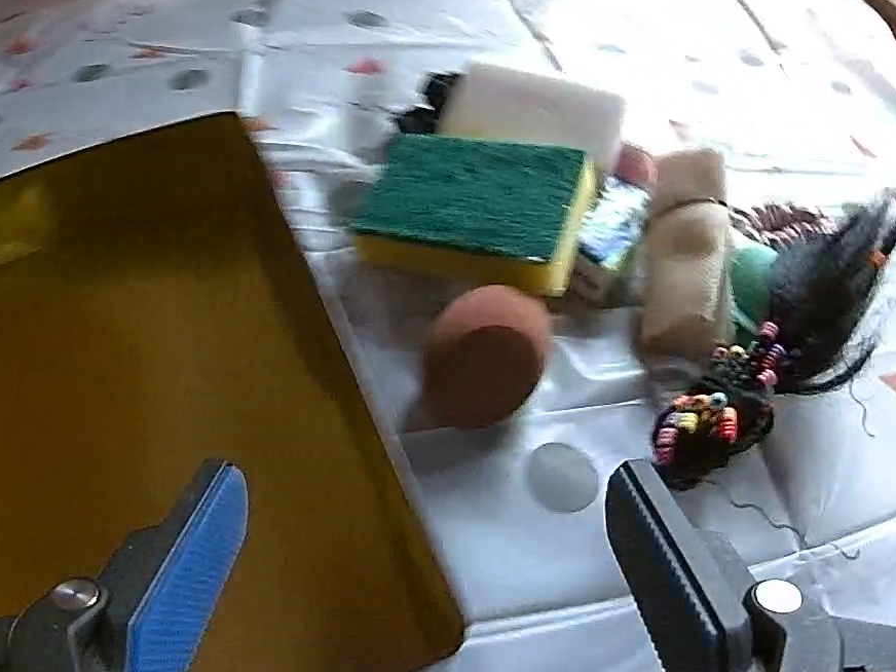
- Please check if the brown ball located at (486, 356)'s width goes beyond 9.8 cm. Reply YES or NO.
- NO.
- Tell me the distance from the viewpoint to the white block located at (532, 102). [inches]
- ~13.1 in.
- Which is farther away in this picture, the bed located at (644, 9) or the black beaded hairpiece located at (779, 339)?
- The bed.
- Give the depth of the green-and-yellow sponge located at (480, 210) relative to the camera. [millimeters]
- ~281 mm.
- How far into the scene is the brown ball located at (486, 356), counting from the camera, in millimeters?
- ~238 mm.
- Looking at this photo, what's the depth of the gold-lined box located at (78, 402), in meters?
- ~0.252 m.
